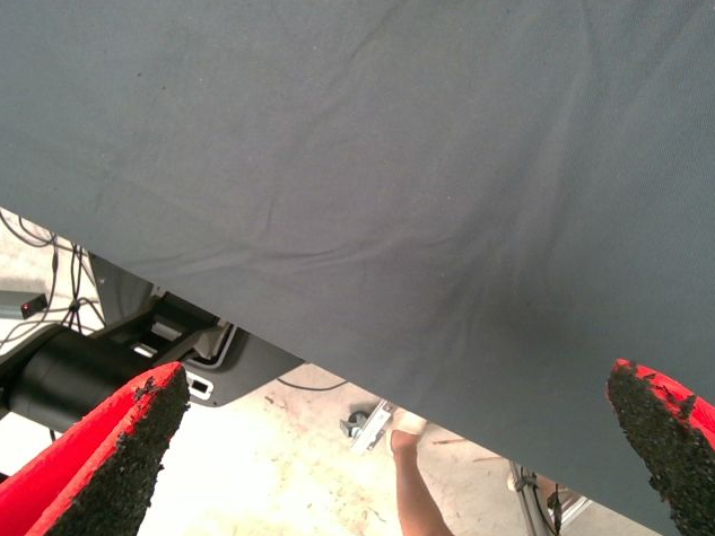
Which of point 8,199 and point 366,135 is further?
point 8,199

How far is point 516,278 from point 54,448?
11.79 inches

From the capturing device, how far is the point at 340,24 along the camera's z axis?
27.2 centimetres

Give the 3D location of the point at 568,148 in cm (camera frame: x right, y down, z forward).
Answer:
(14.0, -7.9, 28.2)

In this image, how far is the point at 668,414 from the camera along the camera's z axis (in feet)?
0.255

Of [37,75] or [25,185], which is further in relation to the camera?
[25,185]

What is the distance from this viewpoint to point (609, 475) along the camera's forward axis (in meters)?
0.366

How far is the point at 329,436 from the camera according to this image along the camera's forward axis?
1.506 metres

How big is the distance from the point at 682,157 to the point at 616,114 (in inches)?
2.09

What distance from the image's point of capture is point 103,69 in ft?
0.963

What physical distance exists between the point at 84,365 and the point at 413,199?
1.714 feet

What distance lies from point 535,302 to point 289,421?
1.325 m

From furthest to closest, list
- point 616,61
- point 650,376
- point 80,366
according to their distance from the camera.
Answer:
point 80,366 → point 616,61 → point 650,376

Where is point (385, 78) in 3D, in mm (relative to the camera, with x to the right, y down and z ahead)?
(19, -124, 281)

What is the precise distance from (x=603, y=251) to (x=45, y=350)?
65.4 centimetres

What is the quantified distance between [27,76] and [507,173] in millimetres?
339

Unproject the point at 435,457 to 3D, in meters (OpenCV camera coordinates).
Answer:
(0.262, 0.638, 1.457)

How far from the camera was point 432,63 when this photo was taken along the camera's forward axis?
274 mm

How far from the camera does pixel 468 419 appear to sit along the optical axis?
14.19 inches

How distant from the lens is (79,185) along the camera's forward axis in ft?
1.067

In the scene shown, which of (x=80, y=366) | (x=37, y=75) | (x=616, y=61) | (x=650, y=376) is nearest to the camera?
(x=650, y=376)

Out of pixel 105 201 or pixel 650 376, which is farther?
pixel 105 201

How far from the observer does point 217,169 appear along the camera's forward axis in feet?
1.024
